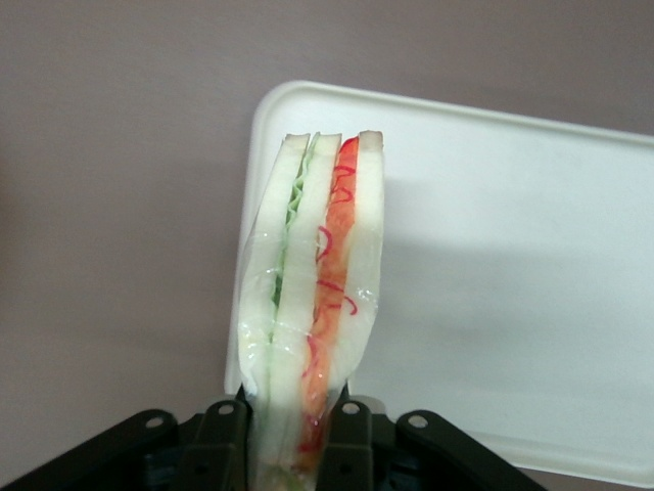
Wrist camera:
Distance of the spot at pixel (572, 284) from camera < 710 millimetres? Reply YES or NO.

YES.

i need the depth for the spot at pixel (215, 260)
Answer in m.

Approximately 0.309 metres.

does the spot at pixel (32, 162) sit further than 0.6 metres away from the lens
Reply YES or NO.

NO.

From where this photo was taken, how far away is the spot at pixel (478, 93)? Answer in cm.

Approximately 27.7 centimetres.

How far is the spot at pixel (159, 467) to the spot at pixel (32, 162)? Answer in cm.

Approximately 29.5 centimetres.

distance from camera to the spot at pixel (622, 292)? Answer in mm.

Approximately 300 millimetres.

